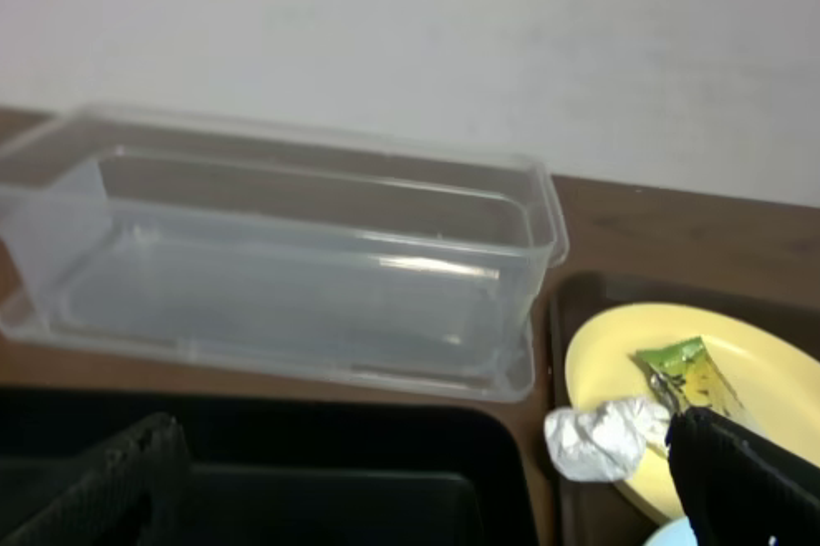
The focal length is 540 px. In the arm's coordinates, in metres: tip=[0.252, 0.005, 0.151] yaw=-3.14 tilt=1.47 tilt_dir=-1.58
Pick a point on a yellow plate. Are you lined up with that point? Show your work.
Yellow plate: pixel (815, 416)
Going straight down, the gripper lands: below the picture
Offset right in the picture: about 0.258 m
Offset up in the picture: about 0.159 m
Picture right, in the arm's axes = (cos(yaw), sin(yaw)) = (cos(-3.14), sin(-3.14)) = (-1.000, -0.002)
Picture up, in the arm's axes = (-sin(yaw), cos(yaw)) = (0.002, -1.000)
Move = offset right * picture right + offset up * picture up = 0.258 * (-1.000, -0.002) + 0.159 * (0.002, -1.000) = (-0.258, -0.160) m
Target = tip + move = (0.252, 0.005) + (-0.258, -0.160) = (-0.006, -0.155) m
Length of the move = sqrt((-0.258)^2 + (-0.160)^2) = 0.304 m
Lined up (within 0.02 m)? 0.304 >= 0.02, so no
